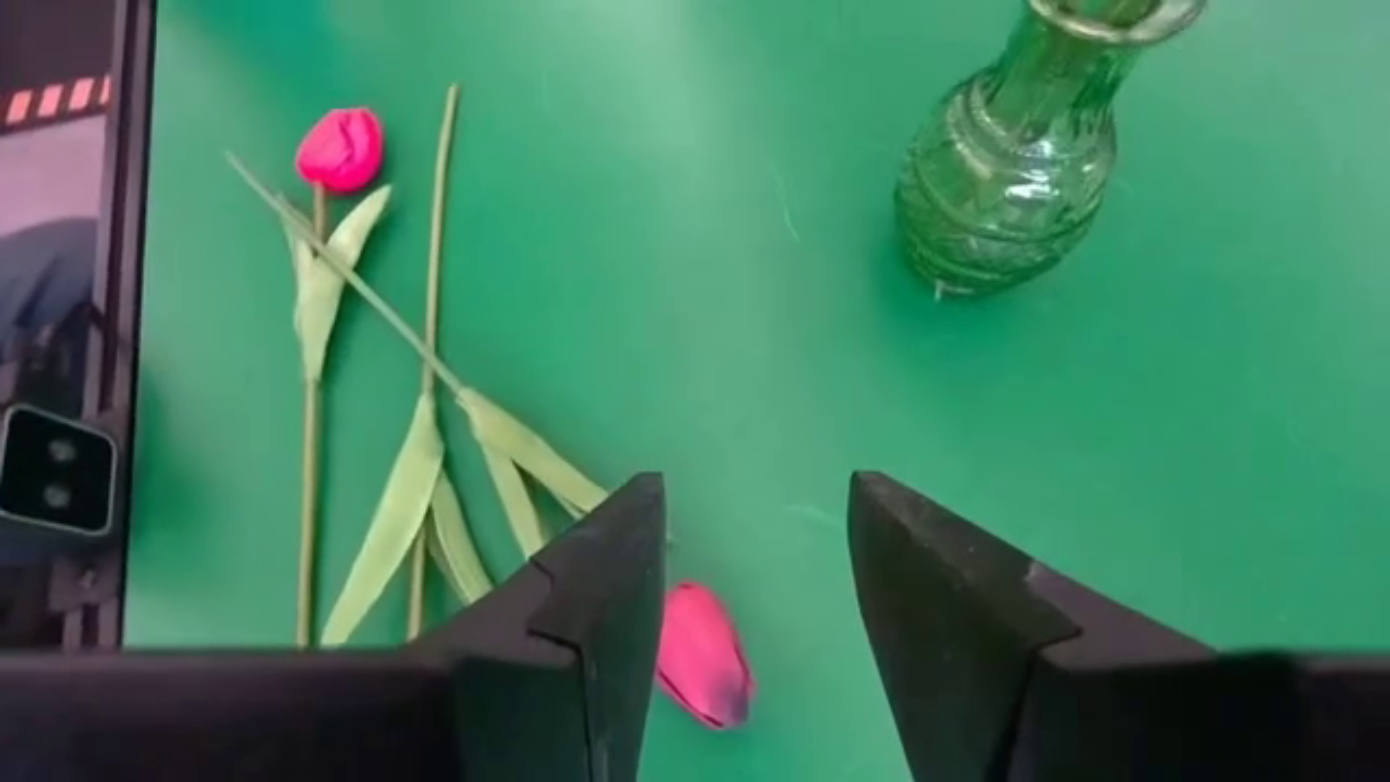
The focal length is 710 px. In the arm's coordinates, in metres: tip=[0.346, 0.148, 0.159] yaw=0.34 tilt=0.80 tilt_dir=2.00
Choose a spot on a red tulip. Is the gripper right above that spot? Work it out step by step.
Red tulip: at (702, 665)
Where the gripper would land: (763, 623)
Gap right in the image ≈ -0.021 m
Gap up in the image ≈ -0.016 m
Image right, in the arm's axes = (cos(yaw), sin(yaw)) = (cos(0.34), sin(0.34)) = (0.943, 0.333)
Image up, in the arm's axes = (-sin(yaw), cos(yaw)) = (-0.333, 0.943)
Move = gap right × image right + gap up × image up = -0.021 × (0.943, 0.333) + (-0.016) × (-0.333, 0.943) = (-0.014, -0.022) m
Goal = tip + move = (0.346, 0.148) + (-0.014, -0.022) = (0.332, 0.126) m
Length of the move = √((-0.014)² + (-0.022)²) = 0.026 m
Lined up (within 0.02 m)? 0.026 ≥ 0.02, so no
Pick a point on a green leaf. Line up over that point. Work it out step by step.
Green leaf: at (407, 496)
Where the gripper would land: (763, 623)
Gap right in the image ≈ -0.132 m
Gap up in the image ≈ 0.044 m
Image right, in the arm's axes = (cos(yaw), sin(yaw)) = (cos(0.34), sin(0.34)) = (0.943, 0.333)
Image up, in the arm's axes = (-sin(yaw), cos(yaw)) = (-0.333, 0.943)
Move = gap right × image right + gap up × image up = -0.132 × (0.943, 0.333) + 0.044 × (-0.333, 0.943) = (-0.139, -0.002) m
Goal = tip + move = (0.346, 0.148) + (-0.139, -0.002) = (0.207, 0.146) m
Length of the move = √((-0.139)² + (-0.002)²) = 0.139 m
Lined up before the move (within 0.02 m)? 0.139 ≥ 0.02, so no
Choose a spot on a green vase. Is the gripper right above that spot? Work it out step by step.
Green vase: at (1011, 153)
Where the gripper would land: (763, 623)
Gap right in the image ≈ 0.088 m
Gap up in the image ≈ 0.141 m
Image right, in the arm's axes = (cos(yaw), sin(yaw)) = (cos(0.34), sin(0.34)) = (0.943, 0.333)
Image up, in the arm's axes = (-sin(yaw), cos(yaw)) = (-0.333, 0.943)
Move = gap right × image right + gap up × image up = 0.088 × (0.943, 0.333) + 0.141 × (-0.333, 0.943) = (0.036, 0.162) m
Goal = tip + move = (0.346, 0.148) + (0.036, 0.162) = (0.382, 0.310) m
Length of the move = √(0.036² + 0.162²) = 0.166 m
Lined up (within 0.02 m)? 0.166 ≥ 0.02, so no
